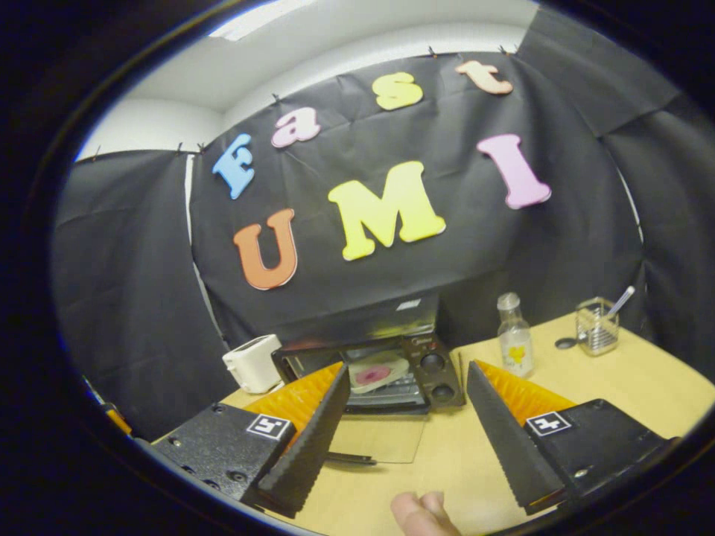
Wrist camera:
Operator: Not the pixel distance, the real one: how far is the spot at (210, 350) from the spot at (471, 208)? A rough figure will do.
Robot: Roughly 1145 millimetres.
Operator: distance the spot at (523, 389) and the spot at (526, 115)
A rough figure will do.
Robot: Roughly 944 millimetres.
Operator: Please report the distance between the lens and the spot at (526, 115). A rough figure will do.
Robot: Roughly 510 millimetres.
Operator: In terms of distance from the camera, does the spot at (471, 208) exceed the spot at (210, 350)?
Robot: Nope.
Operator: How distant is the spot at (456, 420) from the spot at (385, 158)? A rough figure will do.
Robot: Roughly 844 millimetres.
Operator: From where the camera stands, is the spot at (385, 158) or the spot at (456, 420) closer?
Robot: The spot at (456, 420).
